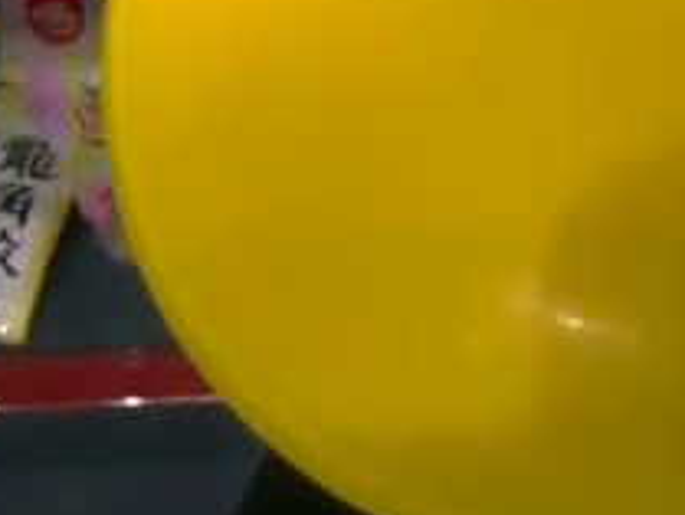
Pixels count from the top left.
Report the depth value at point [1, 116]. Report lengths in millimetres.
826 millimetres
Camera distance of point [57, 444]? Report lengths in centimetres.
115.0 centimetres
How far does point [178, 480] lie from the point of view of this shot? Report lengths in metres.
1.126 metres
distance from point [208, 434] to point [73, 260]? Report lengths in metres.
0.394 metres
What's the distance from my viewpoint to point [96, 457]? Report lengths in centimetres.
114.1 centimetres
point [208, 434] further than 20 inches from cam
yep
